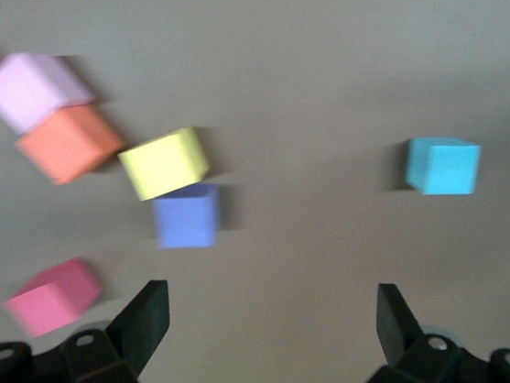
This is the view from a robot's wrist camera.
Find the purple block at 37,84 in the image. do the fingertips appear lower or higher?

lower

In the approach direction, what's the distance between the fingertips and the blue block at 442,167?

10.1 in

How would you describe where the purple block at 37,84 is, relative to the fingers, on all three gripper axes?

left by 10.2 in, up by 5.1 in, forward by 8.4 in

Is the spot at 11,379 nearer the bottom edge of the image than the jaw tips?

yes

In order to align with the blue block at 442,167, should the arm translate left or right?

right

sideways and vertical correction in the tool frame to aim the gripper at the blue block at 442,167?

right by 7.2 in, up by 1.6 in

